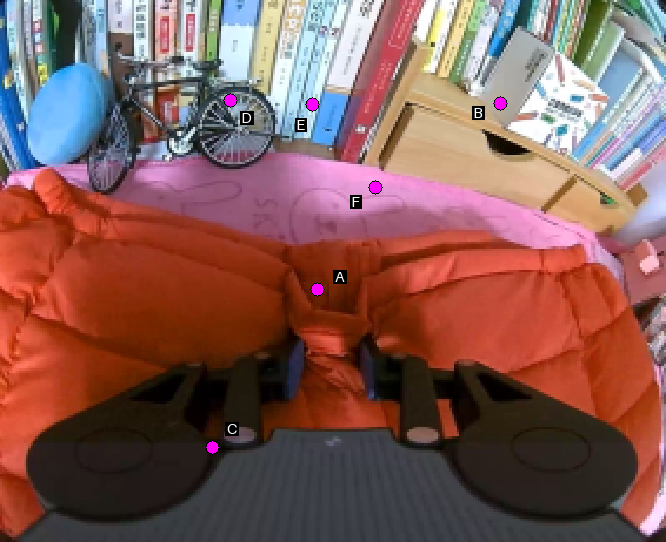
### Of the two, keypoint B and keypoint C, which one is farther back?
Farther: keypoint B

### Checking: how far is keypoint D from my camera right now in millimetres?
206 mm, roughly.

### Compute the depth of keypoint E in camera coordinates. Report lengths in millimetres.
236 mm.

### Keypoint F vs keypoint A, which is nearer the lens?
Keypoint A, by the look of it.

